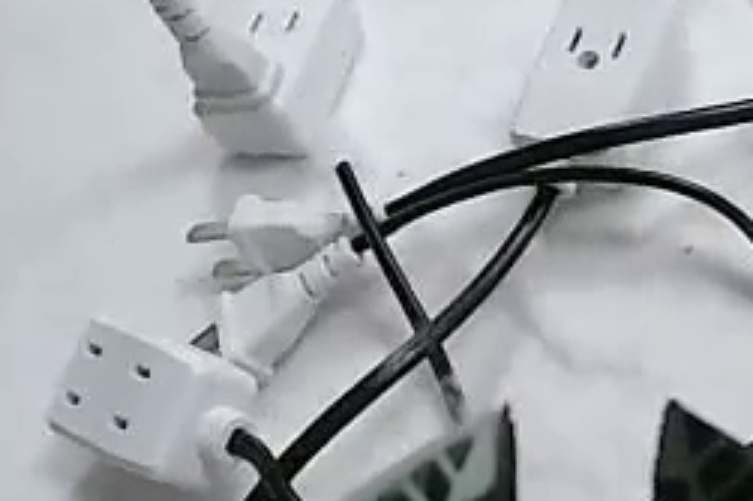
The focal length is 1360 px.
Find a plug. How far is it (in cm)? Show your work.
Position in the image: (145, 403)
Edges: (69, 360), (224, 438)
Size in the image = sqrt((224 - 69)**2 + (438 - 360)**2) = 174 px
Actual size ~ 3.7 cm
Distance = focal length * actual size / size in the image = 1360 * 3.7 / 174 = 28.9 cm
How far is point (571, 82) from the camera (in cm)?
30.7
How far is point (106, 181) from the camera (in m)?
0.331
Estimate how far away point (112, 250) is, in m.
0.319
